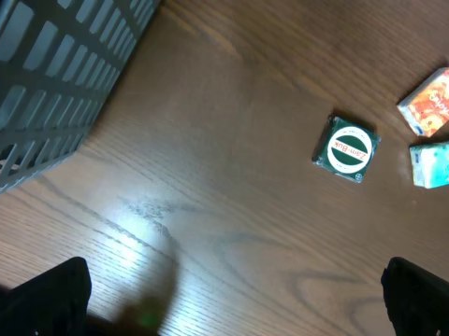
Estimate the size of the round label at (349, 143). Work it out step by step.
Actual size ≈ 5.6 cm
Opposite edges: (349, 126), (349, 173)
Size in the image = 173 - 126 = 47 px
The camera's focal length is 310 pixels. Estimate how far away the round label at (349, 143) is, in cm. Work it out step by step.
Distance from the camera = focal length × actual size / size in the image = 310 × 5.6 / 47 = 36.9 cm
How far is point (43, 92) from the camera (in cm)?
19.0
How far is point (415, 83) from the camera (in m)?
0.386
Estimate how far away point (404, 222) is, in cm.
40.9
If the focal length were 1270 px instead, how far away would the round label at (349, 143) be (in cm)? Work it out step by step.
Distance from the camera = focal length × actual size / size in the image = 1270 × 5.6 / 47 = 151.3 cm
